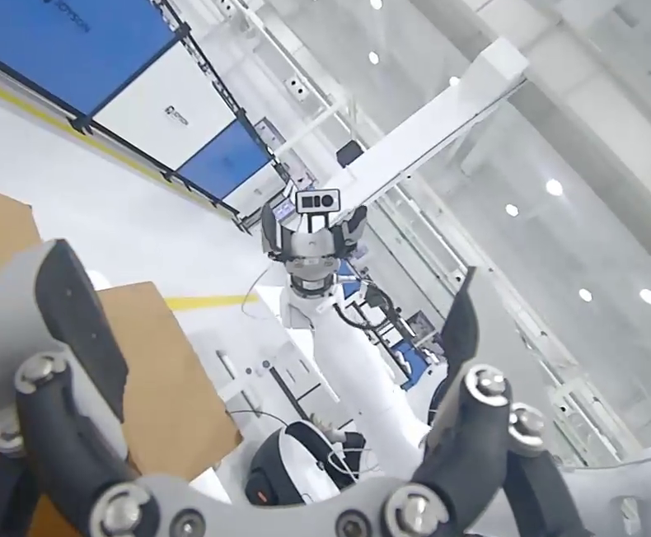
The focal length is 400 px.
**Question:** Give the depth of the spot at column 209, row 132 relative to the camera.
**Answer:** 3.88m

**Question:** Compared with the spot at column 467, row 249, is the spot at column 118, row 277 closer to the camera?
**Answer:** yep

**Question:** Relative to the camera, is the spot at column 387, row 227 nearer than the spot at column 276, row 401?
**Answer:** nope

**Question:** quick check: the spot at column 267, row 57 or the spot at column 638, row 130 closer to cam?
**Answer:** the spot at column 638, row 130

